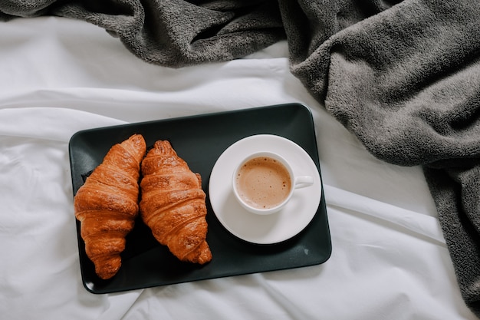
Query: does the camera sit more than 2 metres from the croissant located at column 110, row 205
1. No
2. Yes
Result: 1
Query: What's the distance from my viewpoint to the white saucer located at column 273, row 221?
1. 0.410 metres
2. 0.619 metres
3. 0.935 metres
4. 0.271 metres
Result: 3
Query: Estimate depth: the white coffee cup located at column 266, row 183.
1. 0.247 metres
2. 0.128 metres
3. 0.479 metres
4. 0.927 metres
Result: 4
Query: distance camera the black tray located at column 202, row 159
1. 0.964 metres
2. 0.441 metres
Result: 1
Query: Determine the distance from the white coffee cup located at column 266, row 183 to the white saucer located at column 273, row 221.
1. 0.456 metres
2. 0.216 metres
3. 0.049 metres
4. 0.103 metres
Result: 3
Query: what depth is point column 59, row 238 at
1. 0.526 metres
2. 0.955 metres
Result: 2
